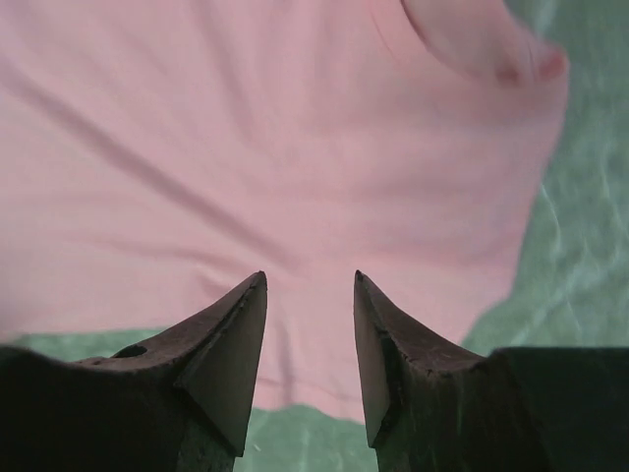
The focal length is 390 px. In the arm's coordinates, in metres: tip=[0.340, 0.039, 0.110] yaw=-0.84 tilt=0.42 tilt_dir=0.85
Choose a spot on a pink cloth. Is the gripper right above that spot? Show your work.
Pink cloth: at (193, 147)
Going straight down, the gripper lands at: (325, 189)
Offset right in the picture ≈ -0.080 m
Offset up in the picture ≈ 0.027 m
Picture right, in the arm's axes = (cos(yaw), sin(yaw)) = (cos(-0.84), sin(-0.84)) = (0.667, -0.745)
Picture up, in the arm's axes = (-sin(yaw), cos(yaw)) = (0.745, 0.667)
Move = offset right * picture right + offset up * picture up = -0.080 * (0.667, -0.745) + 0.027 * (0.745, 0.667) = (-0.033, 0.078) m
Goal = tip + move = (0.340, 0.039) + (-0.033, 0.078) = (0.307, 0.117) m
Length of the move = sqrt((-0.033)^2 + 0.078^2) = 0.085 m
Lined up (within 0.02 m)? 0.085 >= 0.02, so no
